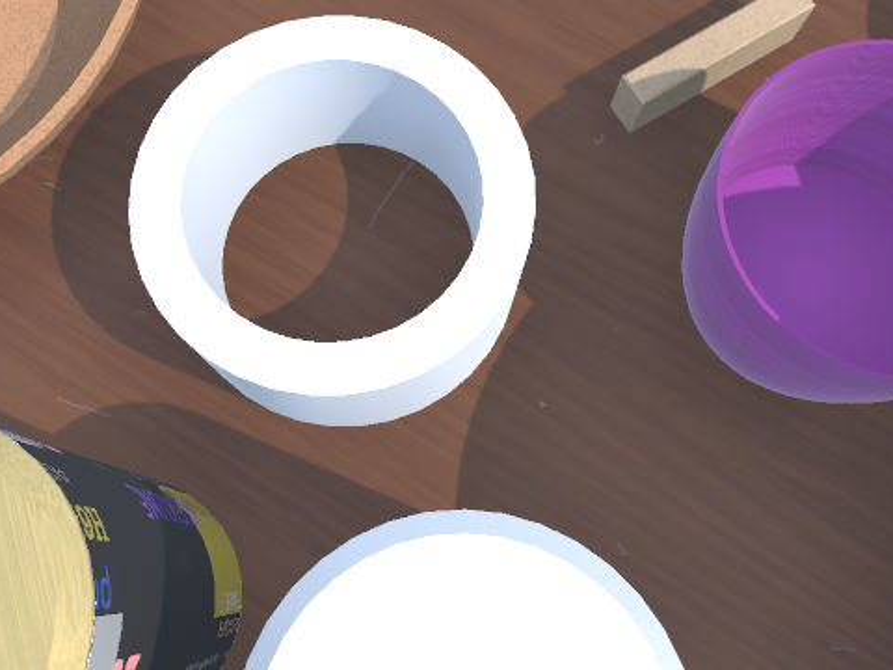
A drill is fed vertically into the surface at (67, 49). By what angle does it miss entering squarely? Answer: About 41 deg
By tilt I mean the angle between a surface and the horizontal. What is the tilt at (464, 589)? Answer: About 0 deg
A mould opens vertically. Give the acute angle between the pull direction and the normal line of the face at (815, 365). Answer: About 89 deg
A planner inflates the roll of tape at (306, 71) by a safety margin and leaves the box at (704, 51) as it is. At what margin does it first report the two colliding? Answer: About 1.7 in
